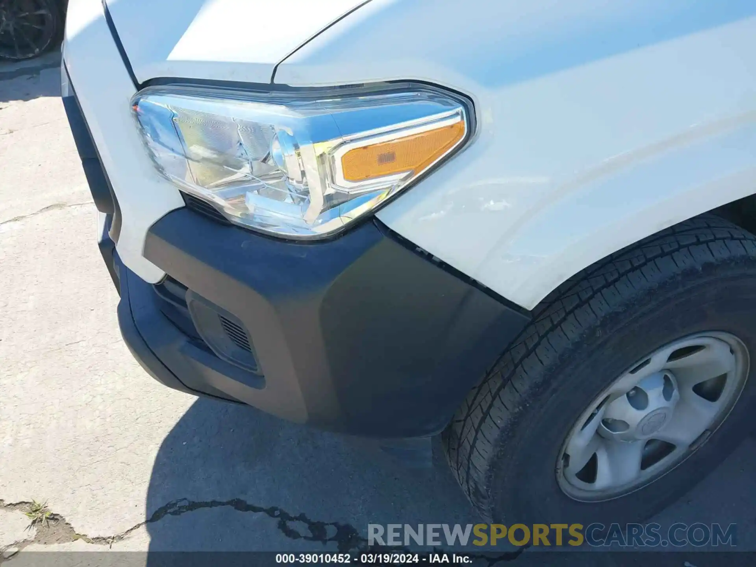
Question: What depth would a depth sensor at the camera report for the silver hubcap?
a: 1.88 m b: 0.88 m
Answer: a

Question: what is distance of the headlight lens at [297, 149] to the camera
a: 1.47 m b: 3.91 m c: 6.37 m d: 2.39 m
Answer: a

Question: i need the depth for the amber turn signal lens at [401, 153]
a: 0.90 m b: 2.41 m c: 1.47 m
Answer: c

